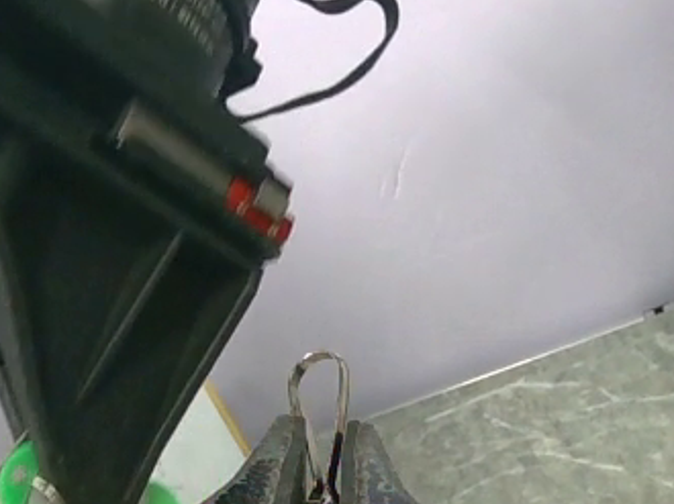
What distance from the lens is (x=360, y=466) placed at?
0.115 m

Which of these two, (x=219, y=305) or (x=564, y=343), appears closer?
(x=219, y=305)

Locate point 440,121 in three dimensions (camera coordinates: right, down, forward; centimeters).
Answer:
(9.3, -11.6, 73.7)

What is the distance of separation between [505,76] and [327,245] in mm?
232

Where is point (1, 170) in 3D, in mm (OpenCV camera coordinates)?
(-69, -16, 168)

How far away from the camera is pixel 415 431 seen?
29.23 inches

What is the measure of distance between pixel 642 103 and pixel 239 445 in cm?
46.7

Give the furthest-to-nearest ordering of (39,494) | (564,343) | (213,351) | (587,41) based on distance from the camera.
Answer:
(564,343)
(587,41)
(213,351)
(39,494)

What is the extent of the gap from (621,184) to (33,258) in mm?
647

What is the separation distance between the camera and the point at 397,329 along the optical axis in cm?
83.1

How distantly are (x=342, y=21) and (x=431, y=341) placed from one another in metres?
0.327

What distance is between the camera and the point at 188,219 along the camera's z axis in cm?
19.0

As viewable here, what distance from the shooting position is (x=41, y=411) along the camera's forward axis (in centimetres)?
17.5

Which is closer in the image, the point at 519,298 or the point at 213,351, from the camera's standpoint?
the point at 213,351

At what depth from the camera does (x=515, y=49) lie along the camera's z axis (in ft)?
2.300

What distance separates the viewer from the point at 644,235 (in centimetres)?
74.9

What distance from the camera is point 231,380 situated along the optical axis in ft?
2.921

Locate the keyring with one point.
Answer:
[319,388]
